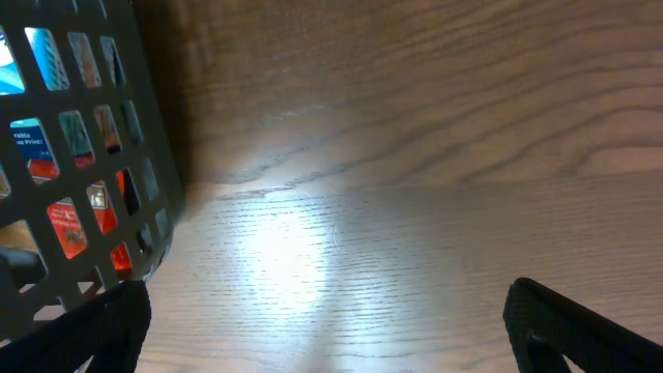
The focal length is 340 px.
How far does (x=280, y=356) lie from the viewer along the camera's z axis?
0.324 metres

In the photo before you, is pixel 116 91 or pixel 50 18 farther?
pixel 116 91

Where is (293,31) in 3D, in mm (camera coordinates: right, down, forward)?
(-23, -101, 221)

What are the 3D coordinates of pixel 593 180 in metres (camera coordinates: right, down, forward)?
(0.183, -0.003, 0.230)

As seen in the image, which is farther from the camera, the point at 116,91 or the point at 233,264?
the point at 233,264

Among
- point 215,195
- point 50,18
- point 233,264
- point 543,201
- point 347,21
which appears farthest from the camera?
point 233,264

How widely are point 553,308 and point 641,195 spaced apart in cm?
22.9

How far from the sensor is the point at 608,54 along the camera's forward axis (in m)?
0.203

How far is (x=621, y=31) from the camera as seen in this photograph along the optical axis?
19.9 cm

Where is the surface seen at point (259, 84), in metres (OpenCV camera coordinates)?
(-0.048, -0.071, 0.236)

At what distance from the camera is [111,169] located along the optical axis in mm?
181

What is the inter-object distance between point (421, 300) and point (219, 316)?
18.6cm

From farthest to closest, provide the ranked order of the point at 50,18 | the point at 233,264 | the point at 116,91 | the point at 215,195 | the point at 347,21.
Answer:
the point at 233,264 → the point at 215,195 → the point at 347,21 → the point at 116,91 → the point at 50,18

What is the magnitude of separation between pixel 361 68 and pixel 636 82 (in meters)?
0.171

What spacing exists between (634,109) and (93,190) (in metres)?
0.327

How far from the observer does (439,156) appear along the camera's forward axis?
238mm

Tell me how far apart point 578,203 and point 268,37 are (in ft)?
0.805

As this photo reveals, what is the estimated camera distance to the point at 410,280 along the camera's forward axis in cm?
27.6

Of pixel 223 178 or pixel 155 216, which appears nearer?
pixel 155 216

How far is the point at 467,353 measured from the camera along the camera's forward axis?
0.968ft

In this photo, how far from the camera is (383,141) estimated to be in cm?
23.9

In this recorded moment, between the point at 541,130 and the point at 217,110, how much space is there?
0.741 ft

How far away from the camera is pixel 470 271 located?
0.267 m
